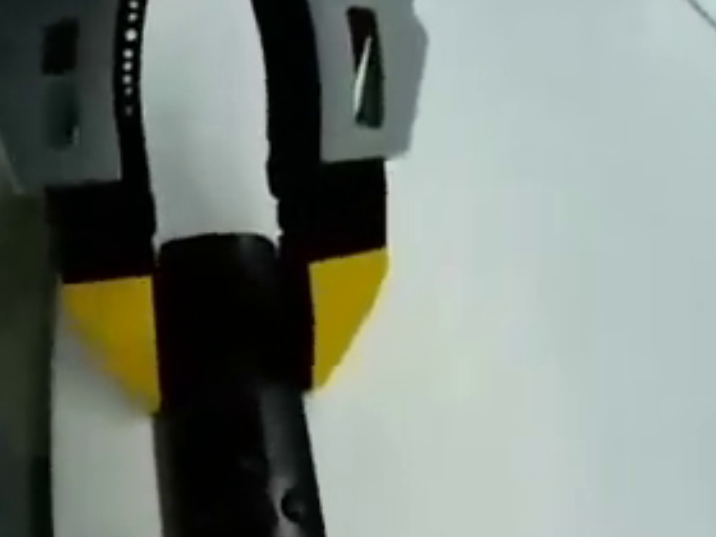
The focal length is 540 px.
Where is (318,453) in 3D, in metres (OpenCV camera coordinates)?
(-0.010, 0.052, 0.147)

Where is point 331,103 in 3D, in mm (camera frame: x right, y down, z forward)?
(-5, -34, 109)

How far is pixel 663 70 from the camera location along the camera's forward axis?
353 mm

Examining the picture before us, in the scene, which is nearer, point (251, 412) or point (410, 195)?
point (251, 412)

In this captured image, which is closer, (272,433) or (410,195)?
(272,433)

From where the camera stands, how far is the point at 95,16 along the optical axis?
0.275 ft

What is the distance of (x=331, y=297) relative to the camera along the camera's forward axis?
0.129 meters

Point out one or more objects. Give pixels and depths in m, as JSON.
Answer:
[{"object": "remote", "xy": [233, 448], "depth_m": 0.127}]

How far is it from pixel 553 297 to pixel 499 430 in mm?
61

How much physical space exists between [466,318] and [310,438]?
71 millimetres

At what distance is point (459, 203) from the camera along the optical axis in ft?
0.696

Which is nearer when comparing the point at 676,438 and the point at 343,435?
the point at 343,435

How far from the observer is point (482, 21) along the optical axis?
0.304 metres

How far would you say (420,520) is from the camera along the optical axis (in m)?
0.144

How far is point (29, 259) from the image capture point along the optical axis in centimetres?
15.1

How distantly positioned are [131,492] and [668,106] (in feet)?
1.256

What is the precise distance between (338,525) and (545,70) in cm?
27.0

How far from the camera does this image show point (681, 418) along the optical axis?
187mm
